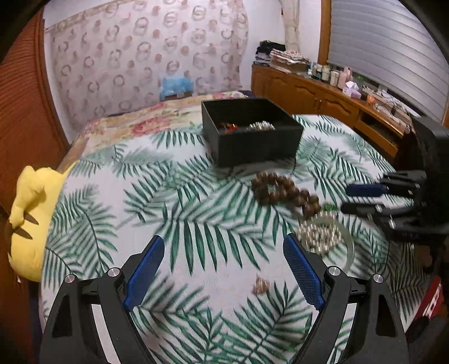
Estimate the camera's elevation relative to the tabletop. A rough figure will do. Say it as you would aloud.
Sixteen centimetres.
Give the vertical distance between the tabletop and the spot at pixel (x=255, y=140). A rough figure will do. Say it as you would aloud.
Four centimetres.
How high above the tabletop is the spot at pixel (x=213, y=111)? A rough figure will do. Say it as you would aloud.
Four centimetres.
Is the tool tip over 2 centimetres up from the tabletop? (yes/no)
Yes.
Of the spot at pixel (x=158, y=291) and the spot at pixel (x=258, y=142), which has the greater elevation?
The spot at pixel (x=258, y=142).
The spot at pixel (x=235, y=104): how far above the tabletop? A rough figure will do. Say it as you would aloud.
Four centimetres.
